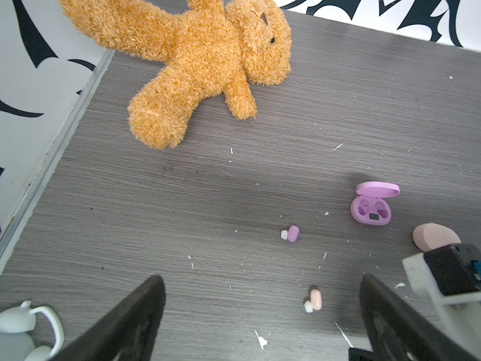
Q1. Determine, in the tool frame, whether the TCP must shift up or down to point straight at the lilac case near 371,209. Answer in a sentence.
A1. In the gripper's frame, the vertical direction toward the lilac case near 371,209 is down.

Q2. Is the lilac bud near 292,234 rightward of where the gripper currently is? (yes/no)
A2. Yes

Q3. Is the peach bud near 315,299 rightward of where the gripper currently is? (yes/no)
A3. Yes

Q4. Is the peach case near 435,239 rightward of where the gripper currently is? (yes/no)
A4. Yes

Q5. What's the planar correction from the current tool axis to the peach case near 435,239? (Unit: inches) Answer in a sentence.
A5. Aligning the claw with the peach case near 435,239 in the gripper frame takes 10.1 in to the right and 5.0 in down.

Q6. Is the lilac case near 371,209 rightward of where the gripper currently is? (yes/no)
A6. Yes

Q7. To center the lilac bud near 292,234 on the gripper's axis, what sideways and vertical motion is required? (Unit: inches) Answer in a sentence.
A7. The in-plane displacement from the gripper axis to the lilac bud near 292,234 amounts to 1.9 in to the right and 4.5 in down.

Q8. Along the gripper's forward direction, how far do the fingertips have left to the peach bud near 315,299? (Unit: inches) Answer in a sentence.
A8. Counting only the direction the gripper points, the peach bud near 315,299 is ahead of the jaw tips by 4.0 in.

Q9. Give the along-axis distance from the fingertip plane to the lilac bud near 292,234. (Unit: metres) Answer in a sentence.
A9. Along where the gripper points, the separation between its tips and the lilac bud near 292,234 is 0.157 m.

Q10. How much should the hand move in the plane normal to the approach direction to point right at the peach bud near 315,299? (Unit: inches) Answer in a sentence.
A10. To center the peach bud near 315,299 on the tool axis, the gripper moves 2.9 in to the right and 6.5 in down.

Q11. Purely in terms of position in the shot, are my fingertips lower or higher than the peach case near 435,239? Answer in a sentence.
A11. The fingertips are lower in the shot.

